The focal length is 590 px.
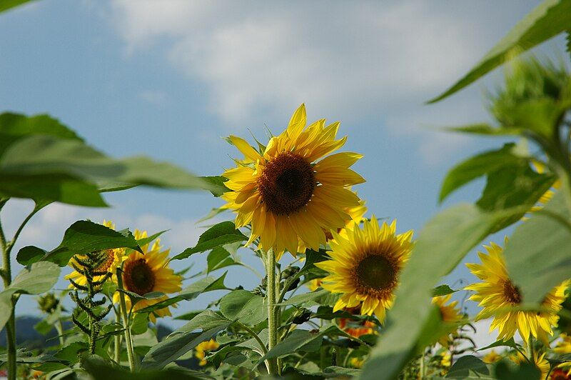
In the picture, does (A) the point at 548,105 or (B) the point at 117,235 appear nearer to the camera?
(A) the point at 548,105

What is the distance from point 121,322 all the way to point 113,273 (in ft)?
0.89

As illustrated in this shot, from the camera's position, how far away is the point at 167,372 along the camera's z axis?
57 cm

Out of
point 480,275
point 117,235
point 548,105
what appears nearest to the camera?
point 548,105

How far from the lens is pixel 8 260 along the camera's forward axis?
1.07 meters

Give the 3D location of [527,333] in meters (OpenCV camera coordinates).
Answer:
(0.68, 0.40, 1.66)

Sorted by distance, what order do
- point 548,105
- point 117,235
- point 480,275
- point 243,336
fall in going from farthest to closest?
point 243,336, point 480,275, point 117,235, point 548,105

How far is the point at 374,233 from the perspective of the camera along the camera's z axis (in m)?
1.99

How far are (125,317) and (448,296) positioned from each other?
1272mm

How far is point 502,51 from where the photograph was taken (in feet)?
2.10

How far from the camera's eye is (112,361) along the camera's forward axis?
4.80ft

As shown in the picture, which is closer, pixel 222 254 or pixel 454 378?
pixel 454 378

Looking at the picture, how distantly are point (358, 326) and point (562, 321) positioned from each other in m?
0.70

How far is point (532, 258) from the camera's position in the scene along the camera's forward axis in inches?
25.6

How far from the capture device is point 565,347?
2574 mm

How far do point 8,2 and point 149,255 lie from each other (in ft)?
5.77

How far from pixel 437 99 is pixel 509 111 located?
0.54 ft

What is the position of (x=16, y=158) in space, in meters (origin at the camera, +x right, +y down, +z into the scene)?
(-0.23, -0.03, 0.49)

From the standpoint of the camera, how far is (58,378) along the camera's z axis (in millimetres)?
1095

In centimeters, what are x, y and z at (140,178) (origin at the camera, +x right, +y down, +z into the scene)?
(-11, -1, 44)

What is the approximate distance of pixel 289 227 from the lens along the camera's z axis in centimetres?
182

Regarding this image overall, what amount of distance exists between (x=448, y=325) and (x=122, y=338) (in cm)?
189
